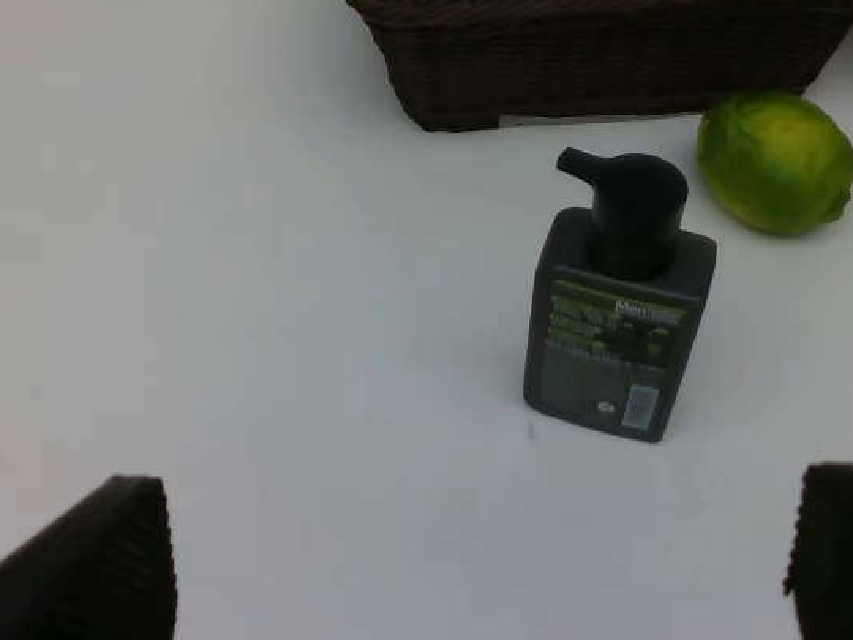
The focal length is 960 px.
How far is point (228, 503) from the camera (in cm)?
39.4
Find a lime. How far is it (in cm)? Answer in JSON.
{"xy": [774, 157], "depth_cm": 46.1}
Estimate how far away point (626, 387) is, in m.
0.39
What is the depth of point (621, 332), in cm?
36.3
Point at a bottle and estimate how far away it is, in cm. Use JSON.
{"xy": [624, 277], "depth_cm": 34.5}
